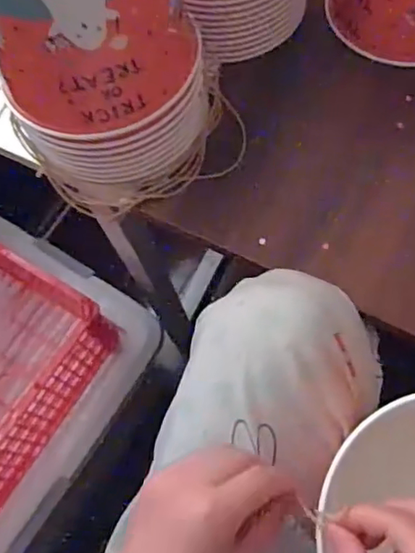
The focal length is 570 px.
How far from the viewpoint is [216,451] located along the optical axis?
343mm

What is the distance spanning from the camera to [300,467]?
38.6cm

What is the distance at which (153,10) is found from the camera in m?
0.390

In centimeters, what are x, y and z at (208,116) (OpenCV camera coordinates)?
(0.1, -14.6, 50.3)

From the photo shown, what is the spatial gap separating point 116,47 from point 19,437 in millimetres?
618

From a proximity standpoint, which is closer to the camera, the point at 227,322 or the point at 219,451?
the point at 219,451

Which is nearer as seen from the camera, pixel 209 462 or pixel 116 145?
pixel 209 462

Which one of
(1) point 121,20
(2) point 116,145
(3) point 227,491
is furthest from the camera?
(2) point 116,145

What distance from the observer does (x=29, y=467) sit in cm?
89.7

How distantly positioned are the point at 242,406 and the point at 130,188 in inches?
9.25

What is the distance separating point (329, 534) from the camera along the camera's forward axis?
327 mm

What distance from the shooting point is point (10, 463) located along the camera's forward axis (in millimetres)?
851

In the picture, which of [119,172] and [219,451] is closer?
[219,451]

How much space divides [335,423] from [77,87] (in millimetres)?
301

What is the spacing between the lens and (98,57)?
387mm

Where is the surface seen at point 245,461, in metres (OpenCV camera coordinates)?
(0.023, 0.104, 0.337)

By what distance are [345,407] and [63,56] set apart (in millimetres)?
312

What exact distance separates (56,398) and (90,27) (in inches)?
25.20

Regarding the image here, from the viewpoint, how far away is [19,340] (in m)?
0.980

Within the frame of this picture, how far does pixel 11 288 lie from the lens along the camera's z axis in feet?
3.293

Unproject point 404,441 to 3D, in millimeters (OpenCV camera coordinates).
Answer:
(154, 127, 449)

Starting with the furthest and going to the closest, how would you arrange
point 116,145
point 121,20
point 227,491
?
point 116,145, point 121,20, point 227,491

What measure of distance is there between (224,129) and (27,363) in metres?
0.609
